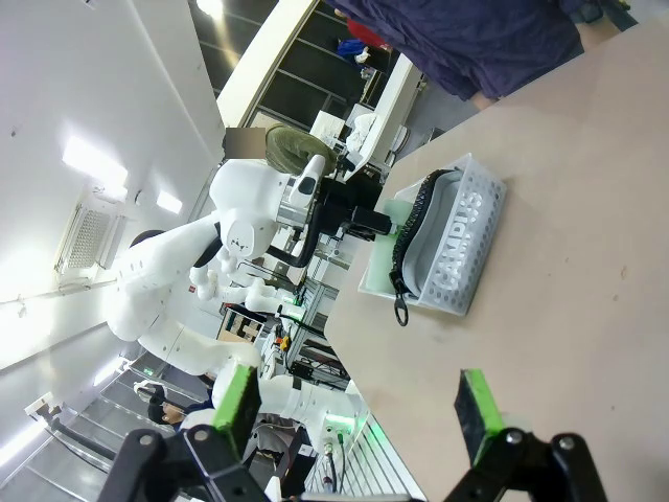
The surface at (168, 195) farther than the basket at (470, 235) by? A rough figure will do. Tell me briefly.
Answer:
It's 346 cm farther away.
What is the distance between the camera and the surface at (99, 235)? A rough figure will do. Tell me briefly.
Answer:
Looks like 257 cm.
ok so the surface at (114, 408) and the surface at (63, 277), which one is further away from the camera in this shot
Tell me briefly.
Answer:
It would be the surface at (114, 408).
Let me know the depth of the surface at (366, 248). A rough figure will do. Tell me briefly.
Answer:
Roughly 109 cm.
Next, the distance between the surface at (99, 235) and the surface at (114, 408). A rough figure will do. Tell me briefly.
Answer:
About 199 cm.
the depth at the surface at (625, 161)? A rough figure will do. Tell me briefly.
Answer:
Roughly 28 cm from the viewpoint.
